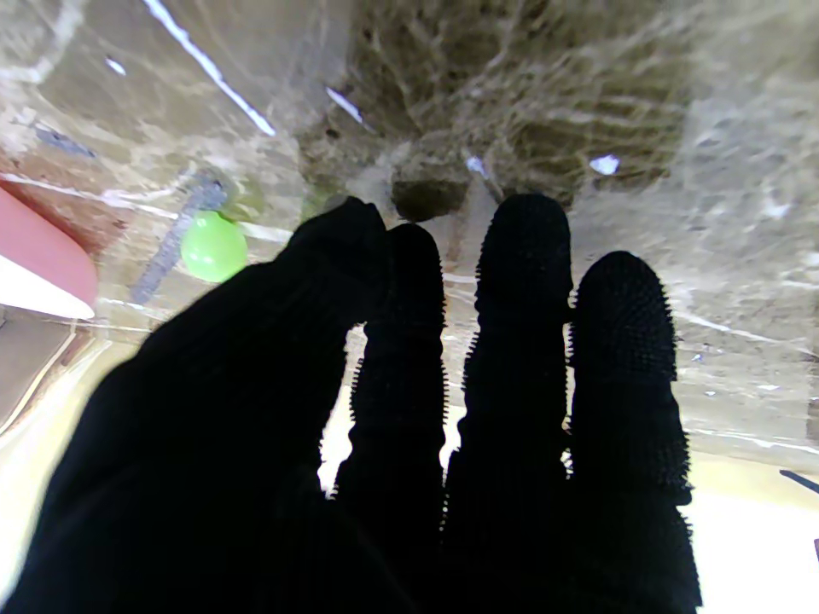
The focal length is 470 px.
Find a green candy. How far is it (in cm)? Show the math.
Position in the image: (215, 244)
Endpoints: (195, 276), (232, 222)
Size in pixels = √((232 − 195)² + (276 − 222)²) = 65 px
Actual size ≈ 2.0 cm
Distance from the camera = focal length × actual size ÷ size in pixels = 470 × 2.0 ÷ 65 = 14.5 cm
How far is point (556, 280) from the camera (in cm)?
10.5
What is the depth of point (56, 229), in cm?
17.3
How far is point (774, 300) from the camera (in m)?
0.121
